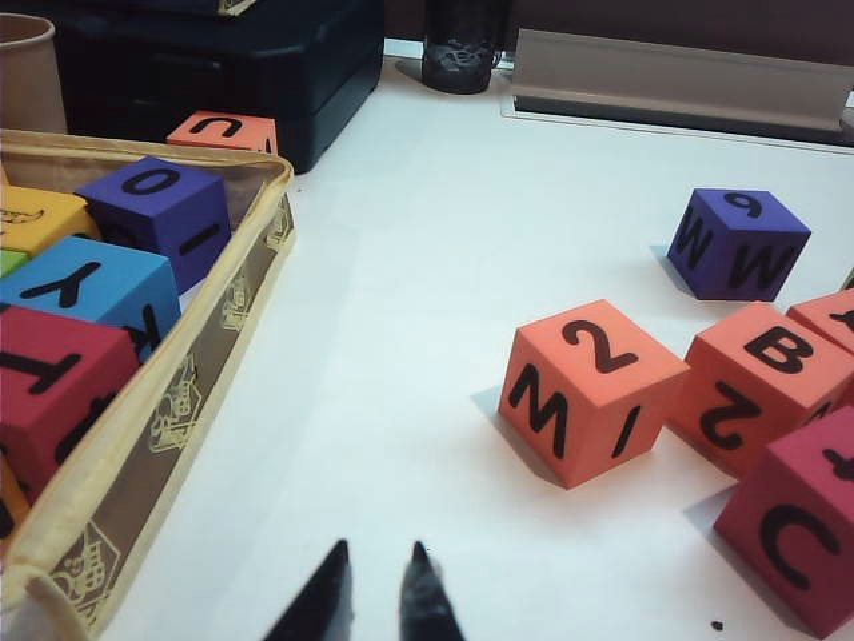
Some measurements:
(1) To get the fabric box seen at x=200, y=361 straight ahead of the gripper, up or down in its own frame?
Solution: down
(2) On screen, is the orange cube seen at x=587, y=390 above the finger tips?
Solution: yes
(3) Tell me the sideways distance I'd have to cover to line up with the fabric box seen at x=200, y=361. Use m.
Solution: left 0.093 meters
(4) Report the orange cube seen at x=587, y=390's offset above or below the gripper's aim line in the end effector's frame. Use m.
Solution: down 0.053 meters
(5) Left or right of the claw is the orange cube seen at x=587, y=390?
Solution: right
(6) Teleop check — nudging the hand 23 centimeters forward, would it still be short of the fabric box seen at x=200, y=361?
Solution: no
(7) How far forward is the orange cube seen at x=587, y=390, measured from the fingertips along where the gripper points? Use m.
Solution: 0.122 meters
